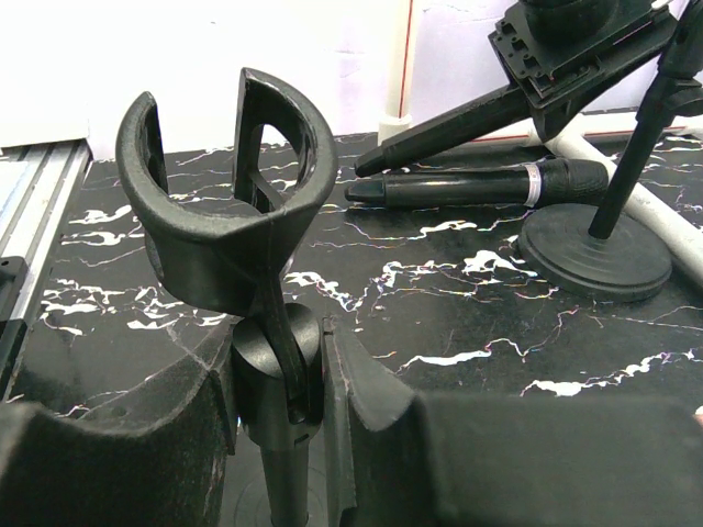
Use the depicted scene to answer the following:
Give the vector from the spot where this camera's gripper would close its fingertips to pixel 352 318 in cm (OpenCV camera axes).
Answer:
(2.1, 2.1, 20.0)

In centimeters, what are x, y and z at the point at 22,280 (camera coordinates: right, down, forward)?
(-26.7, 1.4, 36.1)

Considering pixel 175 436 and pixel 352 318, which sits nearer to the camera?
pixel 175 436

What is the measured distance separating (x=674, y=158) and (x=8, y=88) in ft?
2.412

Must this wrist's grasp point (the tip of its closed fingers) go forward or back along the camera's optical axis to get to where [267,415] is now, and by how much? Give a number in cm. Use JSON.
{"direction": "back", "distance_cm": 3.0}

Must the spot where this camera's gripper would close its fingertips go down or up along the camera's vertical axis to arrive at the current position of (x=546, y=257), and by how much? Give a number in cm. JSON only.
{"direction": "up", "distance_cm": 2.4}

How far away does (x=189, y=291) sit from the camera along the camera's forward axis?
0.339ft

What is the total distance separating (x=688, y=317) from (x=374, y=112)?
399 mm

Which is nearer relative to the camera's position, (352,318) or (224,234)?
(224,234)

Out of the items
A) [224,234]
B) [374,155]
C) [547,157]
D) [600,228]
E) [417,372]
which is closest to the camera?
[224,234]

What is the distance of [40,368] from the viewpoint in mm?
299

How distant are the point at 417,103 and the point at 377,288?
13.22 inches

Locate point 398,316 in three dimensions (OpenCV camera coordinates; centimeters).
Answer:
(3.3, 3.9, 35.1)

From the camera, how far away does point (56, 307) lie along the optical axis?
0.341 metres

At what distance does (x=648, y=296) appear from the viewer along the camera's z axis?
37.8 cm

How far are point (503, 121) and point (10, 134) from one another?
0.529 metres

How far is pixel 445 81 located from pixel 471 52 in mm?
44

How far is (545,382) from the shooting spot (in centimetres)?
31.2

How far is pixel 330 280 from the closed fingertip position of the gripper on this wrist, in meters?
0.230

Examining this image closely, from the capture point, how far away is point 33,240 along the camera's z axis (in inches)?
15.91

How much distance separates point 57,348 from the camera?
31.2 centimetres

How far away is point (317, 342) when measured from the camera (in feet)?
0.389

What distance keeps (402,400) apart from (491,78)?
62.6cm

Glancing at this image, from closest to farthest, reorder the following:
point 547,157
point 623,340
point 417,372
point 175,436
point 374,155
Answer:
point 175,436 < point 417,372 < point 623,340 < point 374,155 < point 547,157

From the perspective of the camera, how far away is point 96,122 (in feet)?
1.740

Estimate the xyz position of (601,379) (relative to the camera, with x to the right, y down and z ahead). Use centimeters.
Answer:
(15.8, 7.4, 31.6)

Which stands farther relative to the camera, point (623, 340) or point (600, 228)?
point (600, 228)
